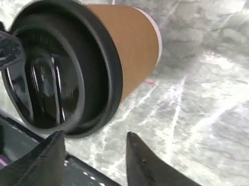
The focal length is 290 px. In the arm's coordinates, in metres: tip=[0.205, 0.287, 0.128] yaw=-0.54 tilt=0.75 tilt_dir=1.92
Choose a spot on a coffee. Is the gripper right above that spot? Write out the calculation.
Coffee: at (84, 61)
Spot straight below the gripper: (183, 78)
Gap right in the image ≈ -0.014 m
Gap up in the image ≈ 0.036 m
Image right, in the arm's axes = (cos(yaw), sin(yaw)) = (cos(-0.54), sin(-0.54)) = (0.858, -0.514)
Image up, in the arm's axes = (-sin(yaw), cos(yaw)) = (0.514, 0.858)
Move = gap right * image right + gap up * image up = -0.014 * (0.858, -0.514) + 0.036 * (0.514, 0.858) = (0.006, 0.038) m
Goal = tip + move = (0.205, 0.287) + (0.006, 0.038) = (0.211, 0.325) m
Distance to move = sqrt(0.006^2 + 0.038^2) = 0.038 m
Lined up (within 0.02 m)? 0.038 >= 0.02, so no
